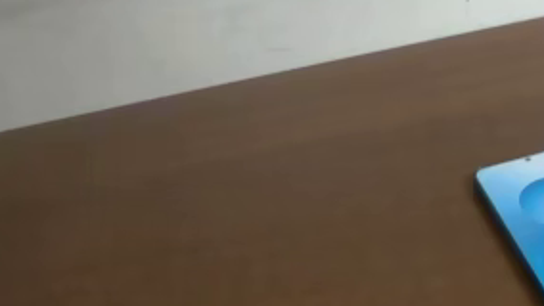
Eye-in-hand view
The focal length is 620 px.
**what depth is the point at (10, 178) at**
57.9 centimetres

**What's farther from the viewpoint: the point at (483, 92) or the point at (27, 4)?**
The point at (27, 4)

**camera to the point at (113, 261) distance pls**
43.0 centimetres

**Which is more close to camera, the point at (525, 127) or the point at (512, 215)?**
The point at (512, 215)

**Compute the norm of the vector from the point at (113, 261) to the point at (27, 4).**
30.9 centimetres

**Is the gap between the camera and the point at (100, 131) smaller than 50 centimetres?**
No

